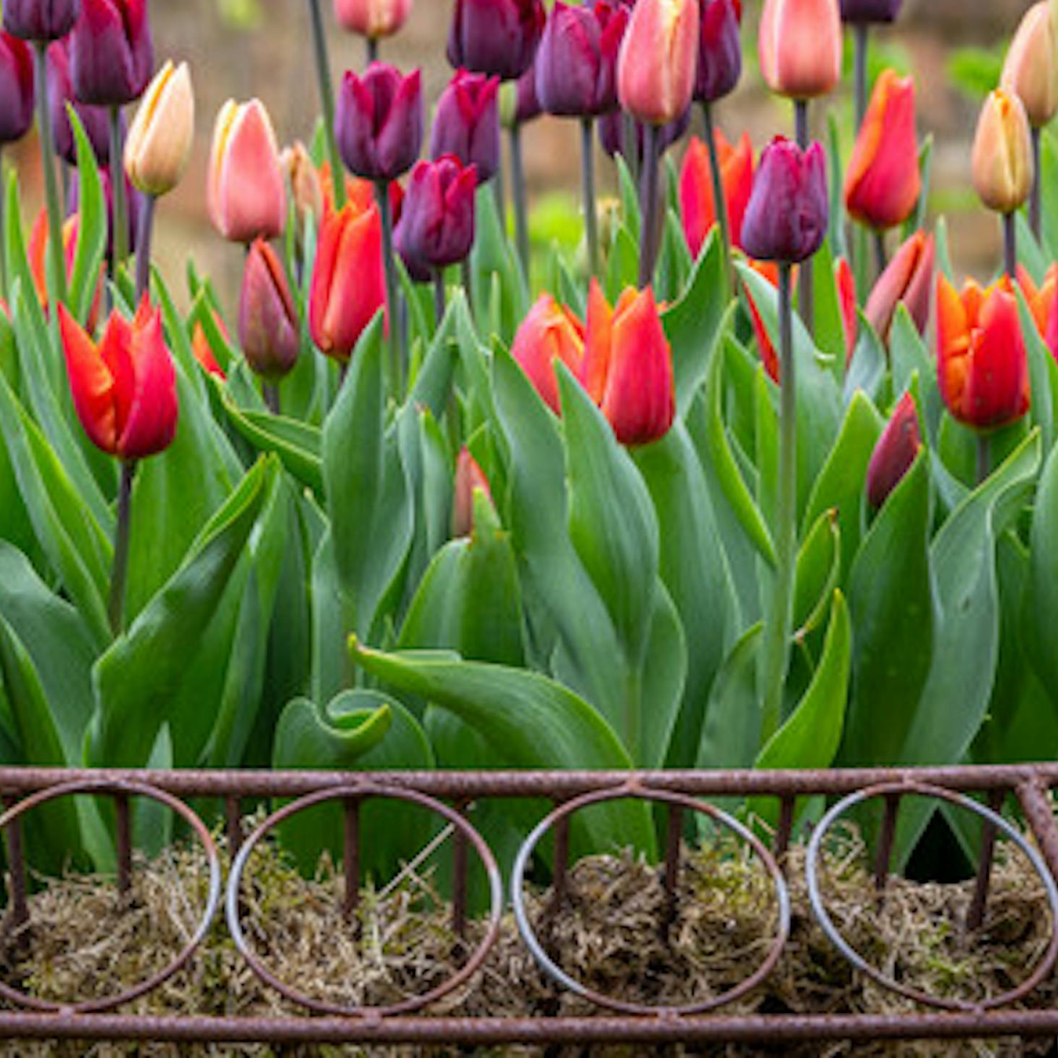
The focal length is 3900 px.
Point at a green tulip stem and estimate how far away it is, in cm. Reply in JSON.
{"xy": [782, 536], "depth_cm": 151.5}
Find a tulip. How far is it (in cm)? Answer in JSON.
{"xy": [346, 280], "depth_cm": 163.1}
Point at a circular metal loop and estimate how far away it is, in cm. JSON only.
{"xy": [363, 797], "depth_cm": 142.9}
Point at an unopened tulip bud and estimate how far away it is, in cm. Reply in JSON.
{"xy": [161, 131], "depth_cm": 167.5}
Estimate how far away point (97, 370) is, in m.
1.512
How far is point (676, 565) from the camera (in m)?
1.616
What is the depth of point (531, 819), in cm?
152.5
